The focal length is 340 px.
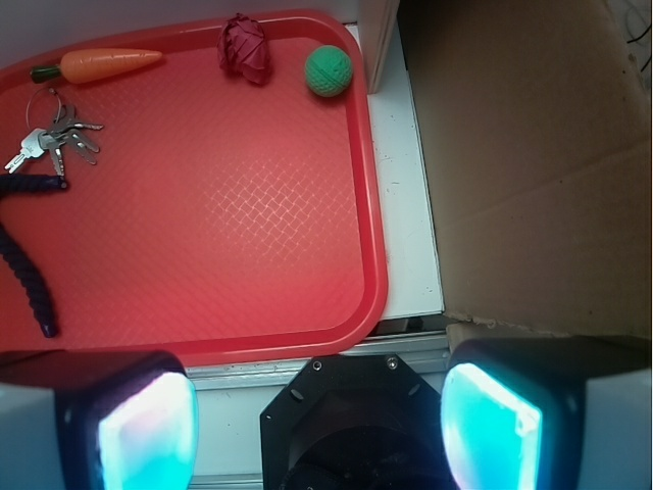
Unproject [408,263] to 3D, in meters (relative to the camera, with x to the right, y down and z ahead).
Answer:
(0.085, 0.012, 0.291)

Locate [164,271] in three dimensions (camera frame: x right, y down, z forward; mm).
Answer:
(-131, 19, 301)

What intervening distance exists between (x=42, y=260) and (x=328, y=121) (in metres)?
0.302

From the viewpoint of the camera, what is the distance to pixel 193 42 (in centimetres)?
30.4

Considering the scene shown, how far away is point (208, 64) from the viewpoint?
0.311m

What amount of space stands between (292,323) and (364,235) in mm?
99

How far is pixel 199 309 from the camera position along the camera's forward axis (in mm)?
297

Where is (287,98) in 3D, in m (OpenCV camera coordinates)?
(-0.021, -0.139, 0.306)

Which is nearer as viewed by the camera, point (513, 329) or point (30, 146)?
point (513, 329)

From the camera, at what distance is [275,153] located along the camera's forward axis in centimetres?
30.3

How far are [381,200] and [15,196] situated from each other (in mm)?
360

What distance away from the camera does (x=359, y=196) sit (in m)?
0.293

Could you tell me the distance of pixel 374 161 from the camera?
0.979 feet

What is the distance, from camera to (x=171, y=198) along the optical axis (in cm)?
30.5

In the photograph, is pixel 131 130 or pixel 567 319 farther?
pixel 131 130

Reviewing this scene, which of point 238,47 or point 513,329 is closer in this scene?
point 513,329

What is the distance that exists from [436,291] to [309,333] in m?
0.115

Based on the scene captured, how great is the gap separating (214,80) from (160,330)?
0.236m

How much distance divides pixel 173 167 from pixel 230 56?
111mm

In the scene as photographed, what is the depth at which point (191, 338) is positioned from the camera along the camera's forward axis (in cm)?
29.6

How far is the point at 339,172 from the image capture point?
0.300 meters
